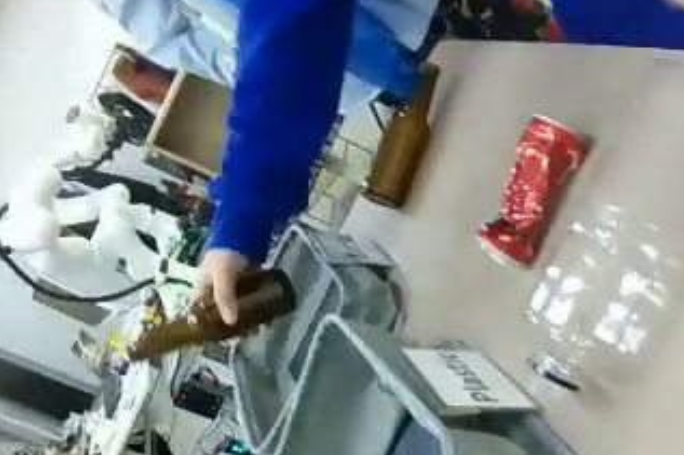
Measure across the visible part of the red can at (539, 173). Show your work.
Physical span ≈ 11.7 cm
Opposite edges: (500, 254), (562, 129)
Apparent span = √((562 − 500)² + (254 − 129)²) = 140 px
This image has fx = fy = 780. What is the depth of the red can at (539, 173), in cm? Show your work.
Distance = focal length × physical span ÷ apparent span = 780 × 11.7 ÷ 140 = 65.2 cm
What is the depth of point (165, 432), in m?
2.675
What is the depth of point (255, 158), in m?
0.778
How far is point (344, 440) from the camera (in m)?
0.738
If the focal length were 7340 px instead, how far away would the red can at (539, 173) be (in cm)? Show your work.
Distance = focal length × physical span ÷ apparent span = 7340 × 11.7 ÷ 140 = 613.4 cm
